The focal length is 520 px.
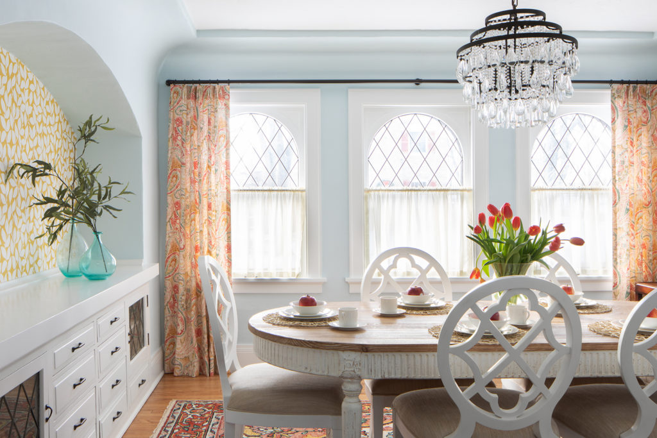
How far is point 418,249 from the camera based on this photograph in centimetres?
290

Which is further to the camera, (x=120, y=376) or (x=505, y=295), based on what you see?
(x=120, y=376)

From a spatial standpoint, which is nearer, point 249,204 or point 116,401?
point 116,401

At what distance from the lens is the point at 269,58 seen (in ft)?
12.9

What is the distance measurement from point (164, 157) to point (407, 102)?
6.22 feet

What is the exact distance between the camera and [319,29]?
362 centimetres

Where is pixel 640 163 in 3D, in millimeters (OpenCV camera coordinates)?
(2345, -415, 3881)

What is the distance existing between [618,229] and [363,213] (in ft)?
6.31

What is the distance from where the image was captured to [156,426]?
290 centimetres

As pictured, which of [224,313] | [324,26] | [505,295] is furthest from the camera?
[324,26]

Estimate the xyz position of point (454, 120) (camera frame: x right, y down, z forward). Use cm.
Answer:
(98, -77, 403)

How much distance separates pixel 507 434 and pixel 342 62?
2.97 metres

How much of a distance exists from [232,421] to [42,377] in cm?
71

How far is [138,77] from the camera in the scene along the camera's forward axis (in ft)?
11.0

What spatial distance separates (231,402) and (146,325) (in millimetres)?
1439

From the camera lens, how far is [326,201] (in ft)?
13.0

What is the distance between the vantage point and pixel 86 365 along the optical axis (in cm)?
217

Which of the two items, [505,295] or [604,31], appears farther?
[604,31]

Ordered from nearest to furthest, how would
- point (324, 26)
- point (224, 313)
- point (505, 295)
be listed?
1. point (505, 295)
2. point (224, 313)
3. point (324, 26)

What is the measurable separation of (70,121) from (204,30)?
3.66ft

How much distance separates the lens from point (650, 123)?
3879 millimetres

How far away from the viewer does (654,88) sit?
3895 millimetres

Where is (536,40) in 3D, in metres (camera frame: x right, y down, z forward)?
(0.84, -0.73, 2.10)
